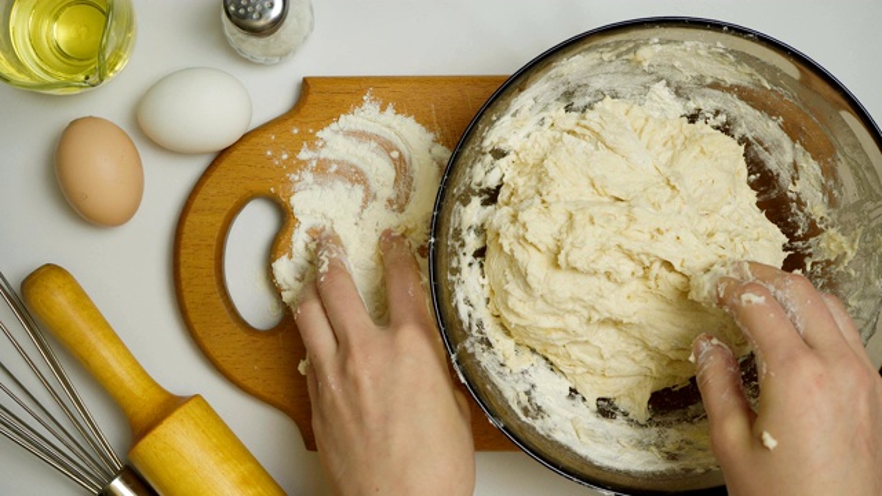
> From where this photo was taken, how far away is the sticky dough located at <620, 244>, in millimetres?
519 millimetres
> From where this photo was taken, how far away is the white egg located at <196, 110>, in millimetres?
565 millimetres
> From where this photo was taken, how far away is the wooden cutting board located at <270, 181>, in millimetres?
587 millimetres
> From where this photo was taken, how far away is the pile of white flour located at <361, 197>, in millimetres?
584 millimetres
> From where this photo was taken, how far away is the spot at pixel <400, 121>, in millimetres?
585 millimetres
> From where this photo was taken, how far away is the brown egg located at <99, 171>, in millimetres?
561 millimetres
